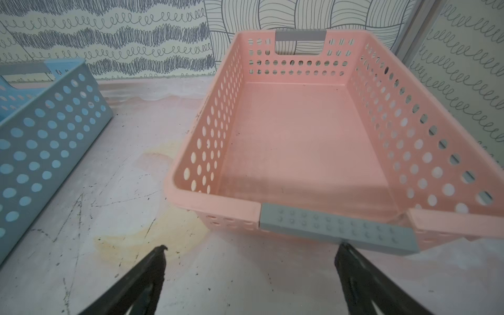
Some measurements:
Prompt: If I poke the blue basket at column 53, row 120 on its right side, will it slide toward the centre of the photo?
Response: no

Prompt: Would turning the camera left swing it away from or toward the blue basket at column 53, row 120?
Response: toward

